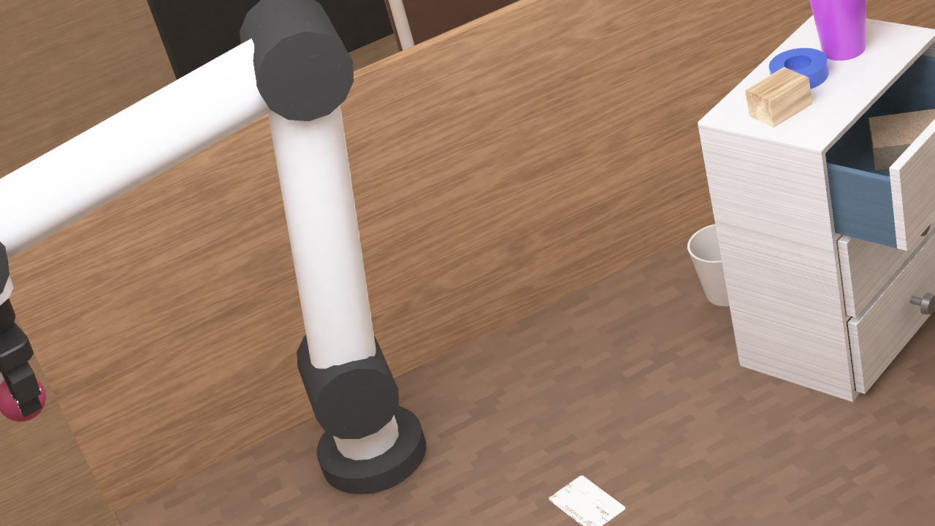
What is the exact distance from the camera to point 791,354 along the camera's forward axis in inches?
81.79

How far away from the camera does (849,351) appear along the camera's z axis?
201.3cm

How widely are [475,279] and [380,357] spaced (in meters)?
0.568

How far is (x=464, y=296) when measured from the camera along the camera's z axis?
262.5 centimetres

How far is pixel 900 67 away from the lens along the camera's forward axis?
194.7 centimetres

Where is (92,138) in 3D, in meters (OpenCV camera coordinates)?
(-0.405, -0.135, 1.815)

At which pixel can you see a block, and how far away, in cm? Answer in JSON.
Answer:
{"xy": [779, 97], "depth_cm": 189.2}

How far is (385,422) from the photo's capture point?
207.5 cm

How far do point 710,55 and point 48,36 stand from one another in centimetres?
345.2

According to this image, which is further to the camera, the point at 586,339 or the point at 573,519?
the point at 586,339

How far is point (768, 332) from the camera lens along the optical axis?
2.081 m

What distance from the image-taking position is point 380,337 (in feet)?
8.511

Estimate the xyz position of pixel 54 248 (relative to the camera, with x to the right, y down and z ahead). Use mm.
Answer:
(-564, -20, 2293)

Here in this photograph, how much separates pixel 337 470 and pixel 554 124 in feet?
2.315

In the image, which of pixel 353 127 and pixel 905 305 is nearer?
pixel 905 305

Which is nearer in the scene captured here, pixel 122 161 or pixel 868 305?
pixel 122 161

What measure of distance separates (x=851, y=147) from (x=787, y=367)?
284 mm

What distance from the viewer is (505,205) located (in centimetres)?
257.9
